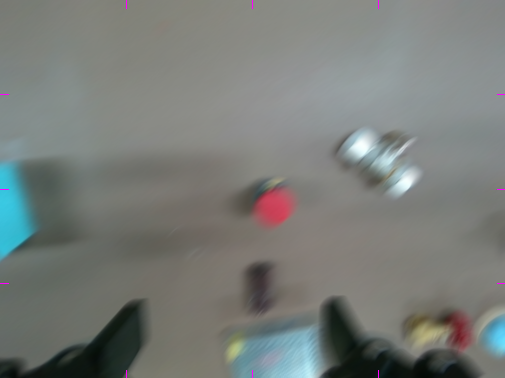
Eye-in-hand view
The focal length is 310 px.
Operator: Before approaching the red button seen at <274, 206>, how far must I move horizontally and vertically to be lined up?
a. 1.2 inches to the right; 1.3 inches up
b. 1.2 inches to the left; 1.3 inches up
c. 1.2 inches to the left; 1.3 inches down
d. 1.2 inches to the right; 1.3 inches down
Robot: a. 1.2 inches to the right; 1.3 inches up
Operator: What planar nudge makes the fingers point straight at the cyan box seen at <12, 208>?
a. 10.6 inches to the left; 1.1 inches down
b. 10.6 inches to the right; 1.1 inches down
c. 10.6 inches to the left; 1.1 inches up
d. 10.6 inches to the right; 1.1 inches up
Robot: c. 10.6 inches to the left; 1.1 inches up
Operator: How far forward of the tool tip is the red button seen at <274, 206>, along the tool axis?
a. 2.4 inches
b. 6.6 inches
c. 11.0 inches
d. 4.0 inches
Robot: b. 6.6 inches
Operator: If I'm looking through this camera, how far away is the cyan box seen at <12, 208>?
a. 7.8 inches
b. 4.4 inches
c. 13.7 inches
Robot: c. 13.7 inches
